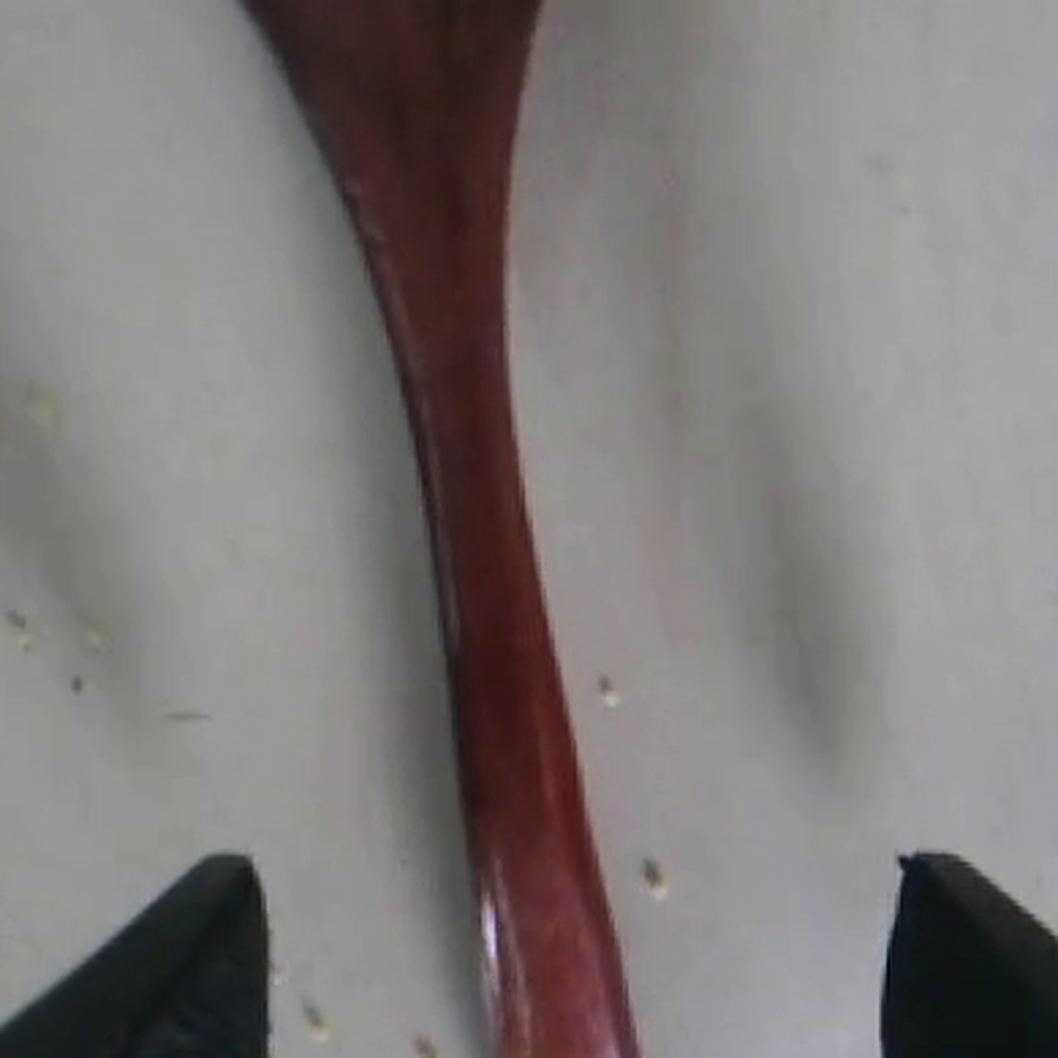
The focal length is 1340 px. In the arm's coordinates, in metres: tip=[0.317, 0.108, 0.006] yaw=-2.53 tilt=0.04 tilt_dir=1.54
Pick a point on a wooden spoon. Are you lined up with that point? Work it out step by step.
Wooden spoon: pixel (409, 82)
Going straight down, the gripper lands at: (583, 895)
Gap right in the picture ≈ -0.014 m
Gap up in the picture ≈ 0.072 m
Picture right, in the arm's axes = (cos(yaw), sin(yaw)) = (cos(-2.53), sin(-2.53)) = (-0.819, -0.574)
Picture up, in the arm's axes = (-sin(yaw), cos(yaw)) = (0.574, -0.819)
Move = gap right × picture right + gap up × picture up = -0.014 × (-0.819, -0.574) + 0.072 × (0.574, -0.819) = (0.053, -0.051) m
Target = tip + move = (0.317, 0.108) + (0.053, -0.051) = (0.370, 0.057) m
Length of the move = √(0.053² + (-0.051)²) = 0.074 m
Lined up (within 0.02 m)? 0.074 ≥ 0.02, so no
